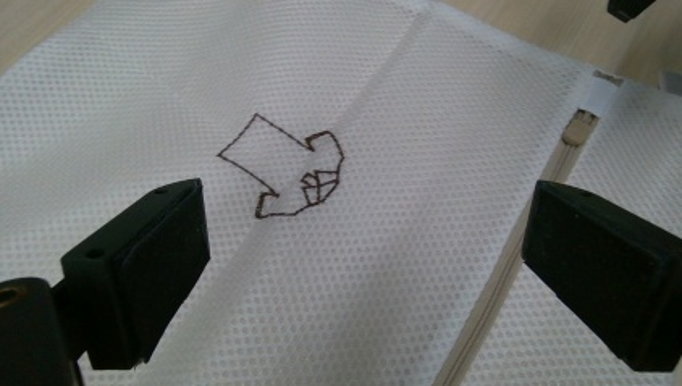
The picture puts the spot at pixel column 653, row 84 at a depth of 21 cm.
The 3D distance between the emblem @ column 286, row 173 and the spot at pixel column 202, row 120 comes to 6 cm.
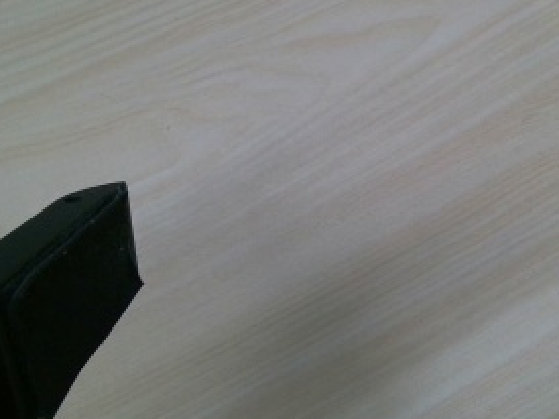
The picture puts the spot at pixel column 21, row 257 at a depth of 7 cm.
The 3D distance between the spot at pixel column 9, row 228 and the spot at pixel column 7, row 267 comes to 14 cm.
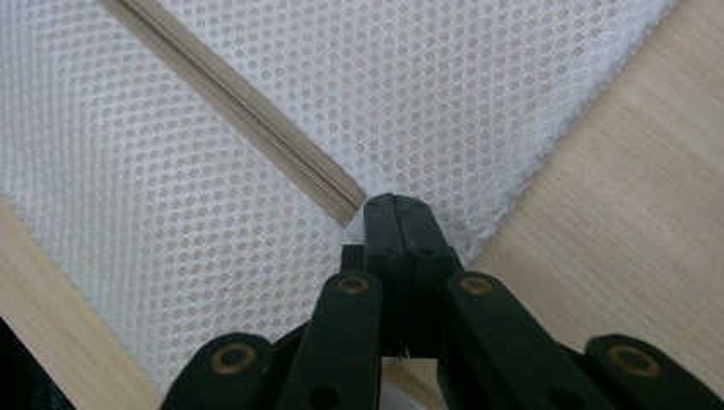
The picture puts the bag @ column 410, row 103 at a depth of 10 cm.
The 3D distance between the bag @ column 410, row 103 and the spot at pixel column 357, row 117 comes to 2 cm.
